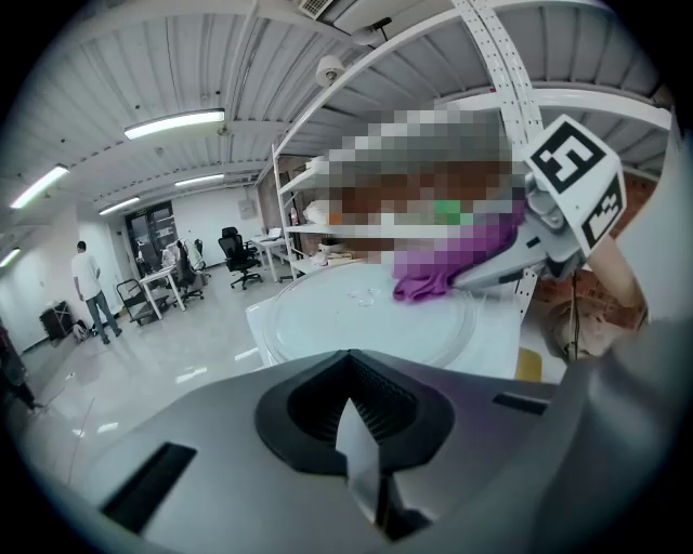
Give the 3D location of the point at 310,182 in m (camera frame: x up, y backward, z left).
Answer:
(0.783, -1.303, 0.317)

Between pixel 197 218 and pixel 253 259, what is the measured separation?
130.63 inches

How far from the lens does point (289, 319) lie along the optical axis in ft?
0.576

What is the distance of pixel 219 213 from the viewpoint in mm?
4434

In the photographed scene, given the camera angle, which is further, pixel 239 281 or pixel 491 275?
pixel 239 281

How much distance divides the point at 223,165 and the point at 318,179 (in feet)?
13.030

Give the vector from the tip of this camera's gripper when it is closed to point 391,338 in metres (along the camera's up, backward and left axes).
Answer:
(-0.010, -0.036, -0.035)

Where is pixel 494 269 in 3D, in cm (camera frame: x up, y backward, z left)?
(0.2, -12.1, -13.7)

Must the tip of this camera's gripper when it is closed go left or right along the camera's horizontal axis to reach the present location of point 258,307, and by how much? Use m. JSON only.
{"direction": "left", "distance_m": 0.144}

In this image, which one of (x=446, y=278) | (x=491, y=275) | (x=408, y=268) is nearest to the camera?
(x=491, y=275)

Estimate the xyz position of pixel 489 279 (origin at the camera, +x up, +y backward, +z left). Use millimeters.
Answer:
(-8, -127, -137)

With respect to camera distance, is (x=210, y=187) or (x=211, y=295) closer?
(x=211, y=295)

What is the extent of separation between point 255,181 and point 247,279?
3641 mm

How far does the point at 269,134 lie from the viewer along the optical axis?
2.395 meters

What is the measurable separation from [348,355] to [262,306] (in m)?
0.188

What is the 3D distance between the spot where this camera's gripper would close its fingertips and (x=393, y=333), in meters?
0.055

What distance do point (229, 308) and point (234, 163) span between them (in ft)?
12.426

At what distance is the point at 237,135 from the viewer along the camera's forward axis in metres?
2.176

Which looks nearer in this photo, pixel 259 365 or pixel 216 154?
pixel 259 365

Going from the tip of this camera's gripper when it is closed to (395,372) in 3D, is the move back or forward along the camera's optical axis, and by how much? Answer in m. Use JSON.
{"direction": "back", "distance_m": 0.040}

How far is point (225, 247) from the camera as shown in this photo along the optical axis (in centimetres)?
274.5

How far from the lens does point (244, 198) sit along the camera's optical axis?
4.848 metres

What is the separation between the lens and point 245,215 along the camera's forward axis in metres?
5.028

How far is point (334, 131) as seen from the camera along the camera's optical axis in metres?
1.177

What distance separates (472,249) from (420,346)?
0.347ft

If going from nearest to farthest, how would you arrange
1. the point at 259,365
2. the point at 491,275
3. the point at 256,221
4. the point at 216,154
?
1. the point at 491,275
2. the point at 259,365
3. the point at 216,154
4. the point at 256,221

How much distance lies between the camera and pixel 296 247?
2604 millimetres
